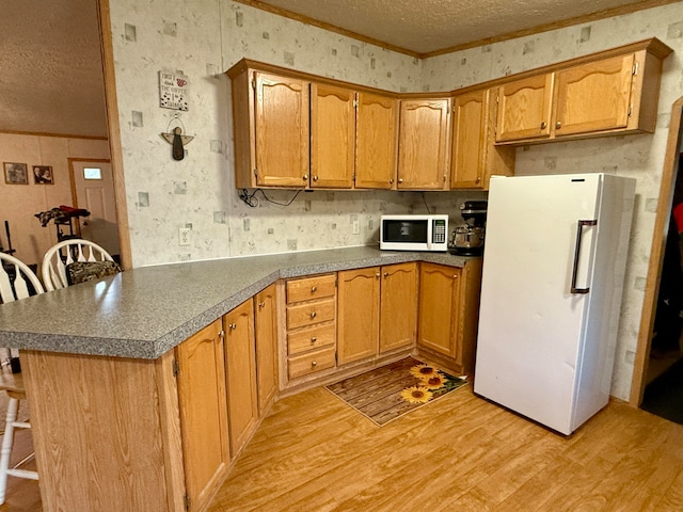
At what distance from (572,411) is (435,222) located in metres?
1.52

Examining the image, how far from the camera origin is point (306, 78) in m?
2.49

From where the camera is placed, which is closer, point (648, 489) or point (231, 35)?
point (648, 489)

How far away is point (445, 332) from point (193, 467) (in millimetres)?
2015

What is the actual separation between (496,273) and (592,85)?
1.25m

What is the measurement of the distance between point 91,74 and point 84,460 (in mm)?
3906

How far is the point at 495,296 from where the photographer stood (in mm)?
2375

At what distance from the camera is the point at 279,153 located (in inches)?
96.8

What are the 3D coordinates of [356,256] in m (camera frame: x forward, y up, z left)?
(2.76, 0.00, -0.12)

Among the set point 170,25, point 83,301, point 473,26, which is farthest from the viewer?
point 473,26

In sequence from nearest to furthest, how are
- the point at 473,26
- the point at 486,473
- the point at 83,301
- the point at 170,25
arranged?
the point at 83,301, the point at 486,473, the point at 170,25, the point at 473,26

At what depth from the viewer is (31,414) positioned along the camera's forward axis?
1.28 m

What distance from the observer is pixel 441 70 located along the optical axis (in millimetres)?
3377

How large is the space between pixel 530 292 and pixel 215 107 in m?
2.37

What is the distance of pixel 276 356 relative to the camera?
2.39 m

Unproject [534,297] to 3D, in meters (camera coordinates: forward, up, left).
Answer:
(2.17, -0.24, -1.15)

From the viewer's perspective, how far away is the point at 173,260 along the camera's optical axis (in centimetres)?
244

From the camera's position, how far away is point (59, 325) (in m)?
1.25

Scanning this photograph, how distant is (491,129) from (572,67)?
0.59 metres

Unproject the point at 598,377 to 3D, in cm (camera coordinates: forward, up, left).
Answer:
(228, -76, -161)

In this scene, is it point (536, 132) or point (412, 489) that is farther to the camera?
point (536, 132)

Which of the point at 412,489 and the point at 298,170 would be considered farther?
the point at 298,170

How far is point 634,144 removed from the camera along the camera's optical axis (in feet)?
7.61
